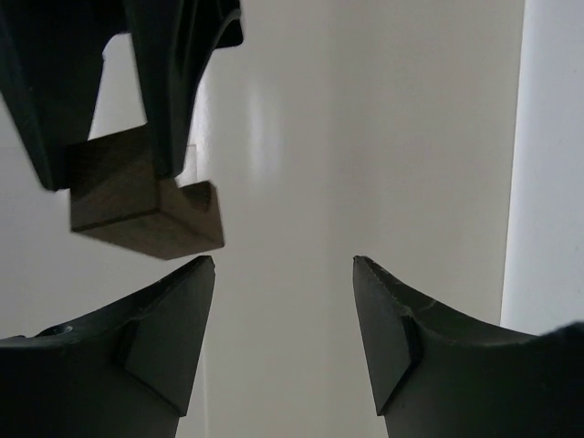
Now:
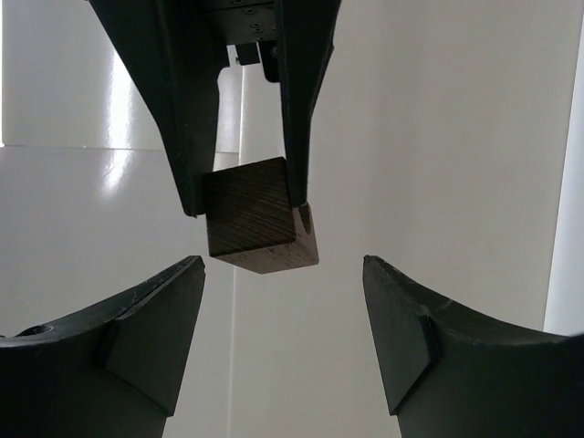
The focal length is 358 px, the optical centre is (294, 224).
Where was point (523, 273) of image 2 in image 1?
[483, 255]
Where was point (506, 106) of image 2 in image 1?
[458, 92]
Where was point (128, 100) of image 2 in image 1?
hidden
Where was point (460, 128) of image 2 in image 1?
[415, 116]
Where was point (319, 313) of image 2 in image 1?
[290, 309]
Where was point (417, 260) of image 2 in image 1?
[382, 249]
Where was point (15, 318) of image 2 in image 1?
out of view
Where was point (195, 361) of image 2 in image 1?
hidden
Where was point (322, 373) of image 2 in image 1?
[297, 368]
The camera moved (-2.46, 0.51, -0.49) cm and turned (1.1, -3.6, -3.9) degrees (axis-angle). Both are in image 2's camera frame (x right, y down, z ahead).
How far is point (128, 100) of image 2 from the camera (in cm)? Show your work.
In image 1: hidden, so can't triangulate
Depth by eye ~ 76.4 cm
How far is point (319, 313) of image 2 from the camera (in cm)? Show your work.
In image 1: (290, 309)
Lens distortion: small
Corrected for the turn = (290, 309) rotated by (-1.1, 3.6, 3.9) degrees = (306, 317)
Shift in x = 306 - 319 = -13 px
Pixels from centre = 306 - 294 = 12 px
Depth = (focal length * move right - pixels from centre * move ahead) / shift = (358 * (-2.46) - 12 * (-0.49)) / (-13) = (-880.68 - (-5.88)) / (-13) = -874.8 / (-13) = 67.3 cm
